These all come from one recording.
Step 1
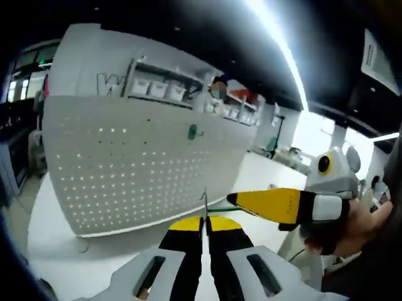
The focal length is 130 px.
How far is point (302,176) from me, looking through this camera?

1.37m

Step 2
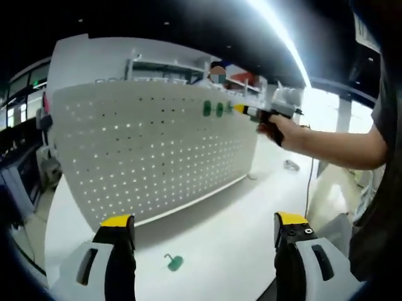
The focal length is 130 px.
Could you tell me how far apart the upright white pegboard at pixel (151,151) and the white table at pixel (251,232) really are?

0.36m

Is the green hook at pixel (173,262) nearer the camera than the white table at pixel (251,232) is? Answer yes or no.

Yes

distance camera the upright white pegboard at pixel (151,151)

0.28m

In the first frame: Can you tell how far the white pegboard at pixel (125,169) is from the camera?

0.27m

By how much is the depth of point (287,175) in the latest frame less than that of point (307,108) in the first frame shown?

3.04m

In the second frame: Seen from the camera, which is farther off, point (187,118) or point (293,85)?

Point (293,85)

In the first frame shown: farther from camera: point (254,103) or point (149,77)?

Point (254,103)

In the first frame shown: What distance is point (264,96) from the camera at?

4.55m

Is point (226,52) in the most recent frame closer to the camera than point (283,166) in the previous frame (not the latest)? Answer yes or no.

No

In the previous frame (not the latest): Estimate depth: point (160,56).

2.21m

